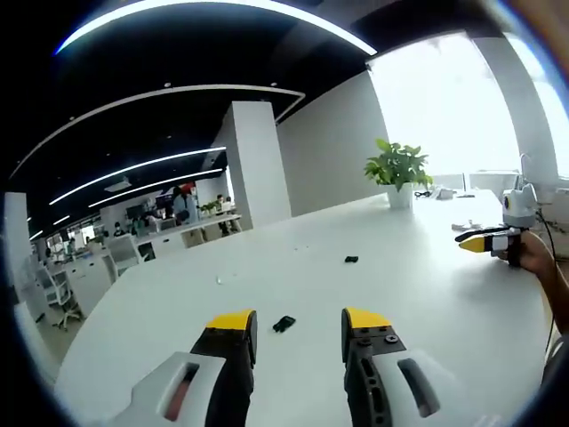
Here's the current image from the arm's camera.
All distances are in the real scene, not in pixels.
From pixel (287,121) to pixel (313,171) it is 1.2 metres.
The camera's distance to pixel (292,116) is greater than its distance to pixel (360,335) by 3.2 metres.
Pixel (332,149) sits 2.7 metres from the camera.
